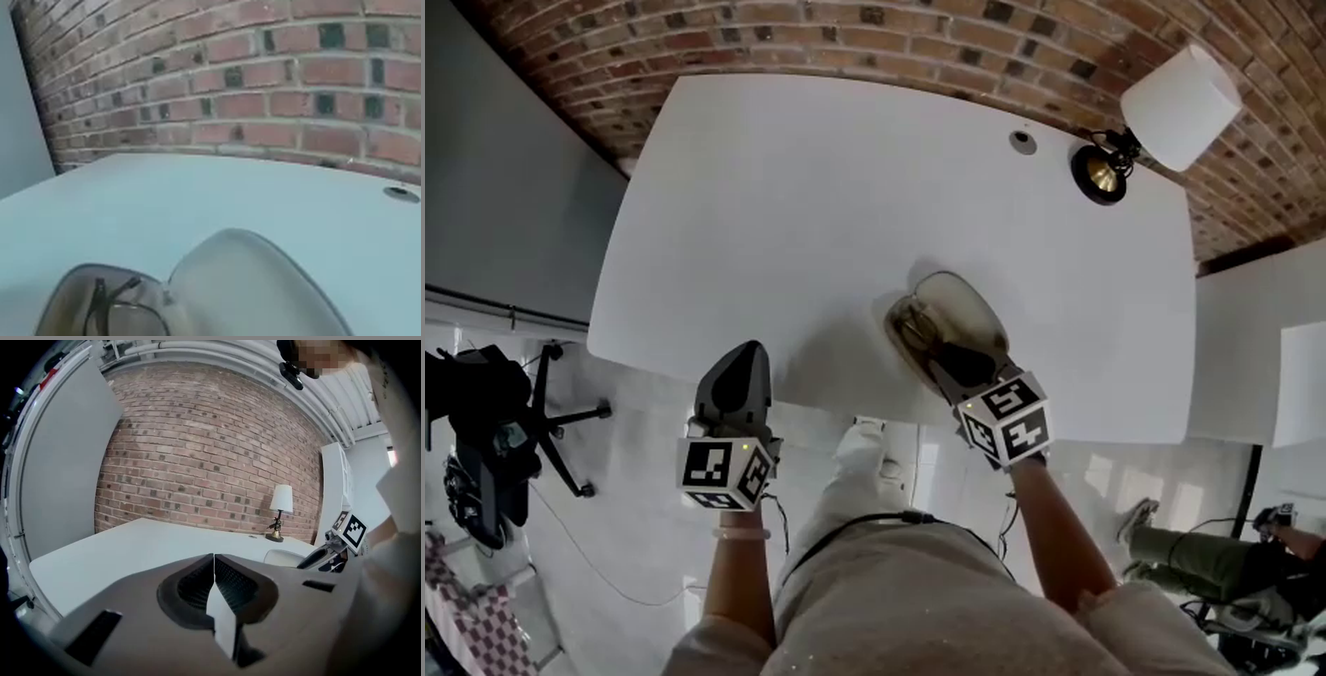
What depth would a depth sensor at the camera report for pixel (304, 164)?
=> approximately 51.4 cm
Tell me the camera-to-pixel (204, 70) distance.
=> approximately 56.0 cm
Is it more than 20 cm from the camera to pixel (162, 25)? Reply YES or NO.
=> YES
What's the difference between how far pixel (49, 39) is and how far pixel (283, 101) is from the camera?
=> approximately 25.6 cm
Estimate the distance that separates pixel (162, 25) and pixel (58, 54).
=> approximately 46.0 cm
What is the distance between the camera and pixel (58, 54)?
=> approximately 76.4 cm
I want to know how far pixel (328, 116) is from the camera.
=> approximately 47.1 cm
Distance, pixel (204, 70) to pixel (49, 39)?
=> approximately 62.8 cm
